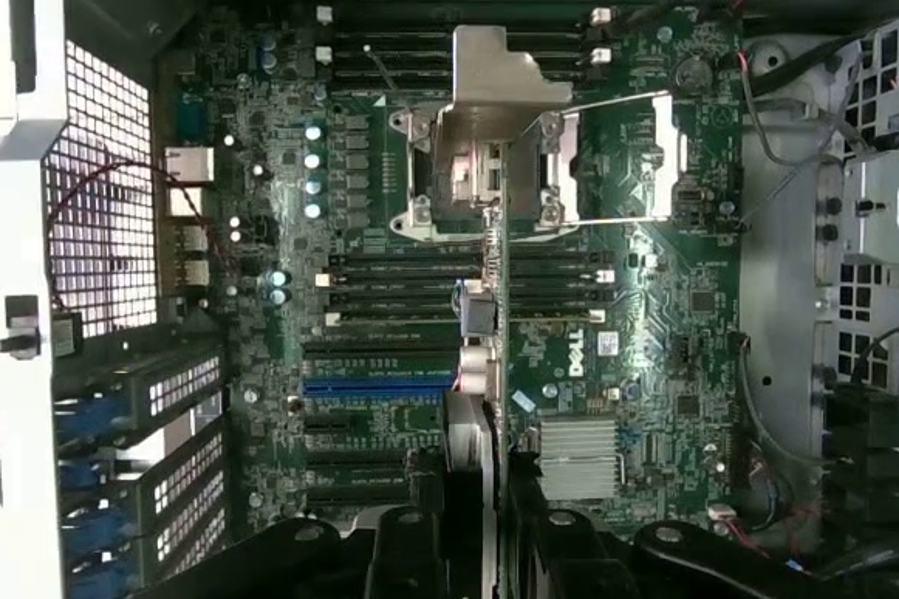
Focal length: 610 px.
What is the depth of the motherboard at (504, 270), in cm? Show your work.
Actual size ≈ 30.2 cm
Edges: (175, 270), (737, 270)
Size in the image = 737 − 175 = 562 px
Distance = focal length × actual size ÷ size in the image = 610 × 30.2 ÷ 562 = 32.8 cm
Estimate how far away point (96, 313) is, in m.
0.231
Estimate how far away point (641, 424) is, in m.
0.340
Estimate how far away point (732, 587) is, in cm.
8.7
